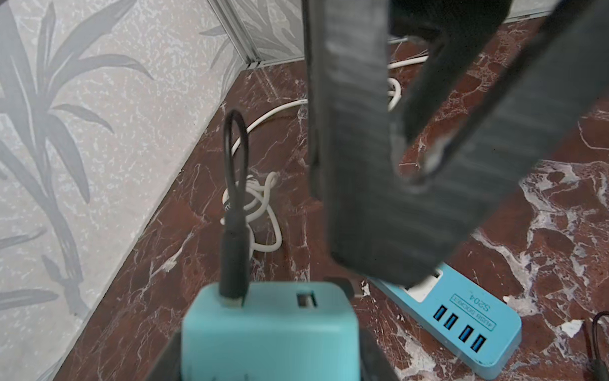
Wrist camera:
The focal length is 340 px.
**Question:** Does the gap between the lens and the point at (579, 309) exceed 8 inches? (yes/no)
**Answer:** Yes

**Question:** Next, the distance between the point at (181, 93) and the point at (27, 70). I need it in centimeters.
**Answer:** 27.1 centimeters

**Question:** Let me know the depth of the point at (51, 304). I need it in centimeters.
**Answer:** 48.6 centimeters

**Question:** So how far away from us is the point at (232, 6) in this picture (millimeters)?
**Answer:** 726 millimeters

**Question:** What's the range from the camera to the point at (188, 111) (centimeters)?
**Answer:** 68.0 centimeters

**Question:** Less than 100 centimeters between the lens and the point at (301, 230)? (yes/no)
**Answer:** Yes

